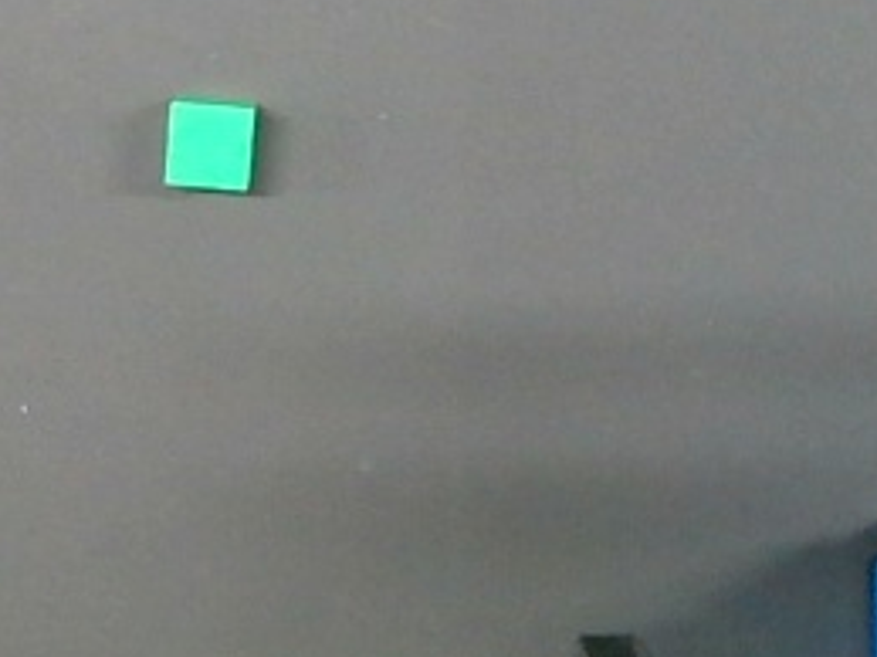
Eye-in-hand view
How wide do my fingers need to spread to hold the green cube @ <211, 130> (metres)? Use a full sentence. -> The physical width of the green cube @ <211, 130> comes out to 0.037 metres.
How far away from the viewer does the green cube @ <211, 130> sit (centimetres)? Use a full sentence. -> From the viewpoint of this photo, the green cube @ <211, 130> is 55.0 centimetres away.
